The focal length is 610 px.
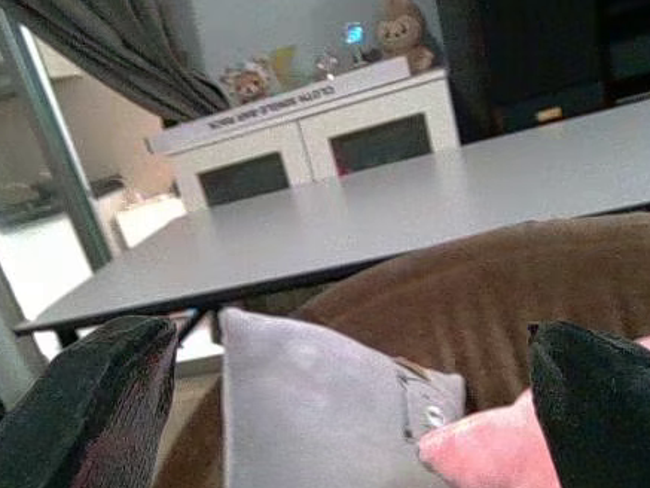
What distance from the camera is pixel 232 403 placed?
49.7 cm

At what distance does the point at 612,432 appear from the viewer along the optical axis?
0.256ft

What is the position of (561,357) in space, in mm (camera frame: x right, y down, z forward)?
(36, 18, 93)

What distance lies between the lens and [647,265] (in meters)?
0.616

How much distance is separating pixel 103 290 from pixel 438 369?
642 millimetres

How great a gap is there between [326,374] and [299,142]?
0.994 meters

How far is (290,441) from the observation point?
0.459 metres

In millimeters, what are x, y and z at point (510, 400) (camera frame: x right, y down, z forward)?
(191, 162, 618)

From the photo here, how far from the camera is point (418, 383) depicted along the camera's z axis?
1.792ft

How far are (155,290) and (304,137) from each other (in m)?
0.616

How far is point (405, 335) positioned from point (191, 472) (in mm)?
266

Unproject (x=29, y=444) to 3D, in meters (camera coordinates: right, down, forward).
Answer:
(-0.032, 0.021, 0.062)

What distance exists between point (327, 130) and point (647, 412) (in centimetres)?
136.6

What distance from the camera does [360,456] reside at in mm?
464

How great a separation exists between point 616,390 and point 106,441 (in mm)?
64

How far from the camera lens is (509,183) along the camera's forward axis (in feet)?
3.134

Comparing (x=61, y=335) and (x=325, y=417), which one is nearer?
(x=325, y=417)

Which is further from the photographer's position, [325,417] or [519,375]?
[519,375]

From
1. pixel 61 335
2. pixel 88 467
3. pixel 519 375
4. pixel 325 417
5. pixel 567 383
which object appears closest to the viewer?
pixel 88 467

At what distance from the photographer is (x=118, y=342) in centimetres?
8.0

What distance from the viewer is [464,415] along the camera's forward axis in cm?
61.6

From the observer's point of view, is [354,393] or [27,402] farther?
[354,393]

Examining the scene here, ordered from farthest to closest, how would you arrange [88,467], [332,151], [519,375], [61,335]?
[332,151] > [61,335] > [519,375] > [88,467]
